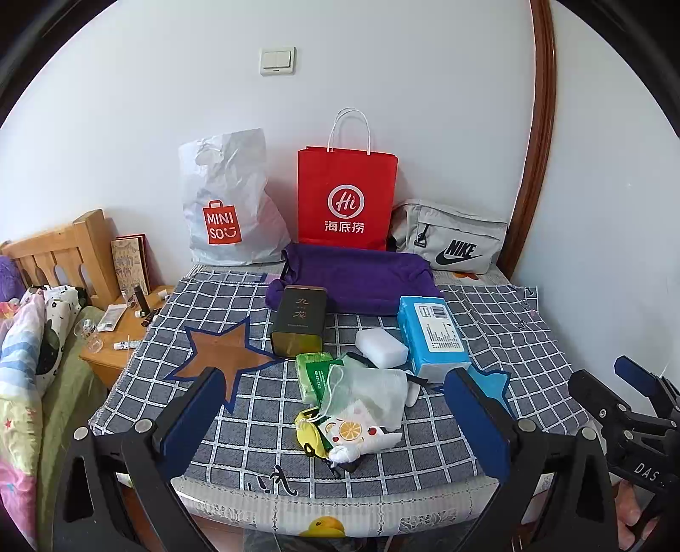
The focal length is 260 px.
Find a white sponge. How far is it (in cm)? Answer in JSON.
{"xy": [381, 348], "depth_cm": 38.5}
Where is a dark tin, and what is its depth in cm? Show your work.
Position in the image: (300, 321)
Edge pixels: (273, 320), (324, 324)
Size in pixels = √((324 - 273)² + (324 - 320)²) = 51 px
Physical size ≈ 7.9 cm
Distance = focal length × physical size / size in pixels = 260 × 7.9 / 51 = 40.3 cm
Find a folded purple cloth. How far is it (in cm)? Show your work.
Position in the image: (361, 276)
Edge pixels: (280, 276), (435, 285)
Size in pixels = √((435 - 280)² + (285 - 276)²) = 155 px
Physical size ≈ 34.4 cm
Distance = focal length × physical size / size in pixels = 260 × 34.4 / 155 = 57.7 cm
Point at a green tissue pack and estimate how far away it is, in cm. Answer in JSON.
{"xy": [304, 376], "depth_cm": 35.4}
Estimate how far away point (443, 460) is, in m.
0.278
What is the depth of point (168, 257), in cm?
76.7
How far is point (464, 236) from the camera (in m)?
0.627
